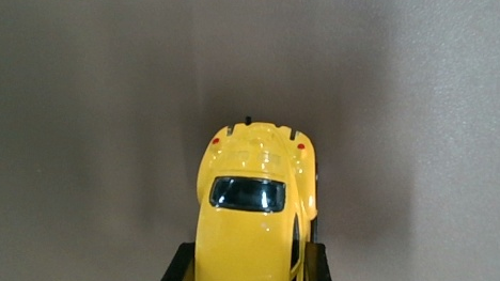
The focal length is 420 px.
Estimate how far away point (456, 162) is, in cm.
15.9
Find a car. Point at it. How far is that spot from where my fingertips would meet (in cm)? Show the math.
Where the fingertips would meet: at (250, 265), depth ≈ 16.4 cm
Car: at (258, 166), depth ≈ 14.1 cm
Forward = object depth - fingertip depth = 14.1 - 16.4 = -2.3 cm
Right of the fingertips ≈ 0.4 cm
Down from the fingertips ≈ -4.3 cm
Distance = sqrt(forward^2 + right^2 + down^2) = sqrt((-2.3)^2 + 0.4^2 + (-4.3)^2) = 4.9 cm
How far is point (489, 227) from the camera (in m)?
0.160
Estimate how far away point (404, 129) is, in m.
0.160
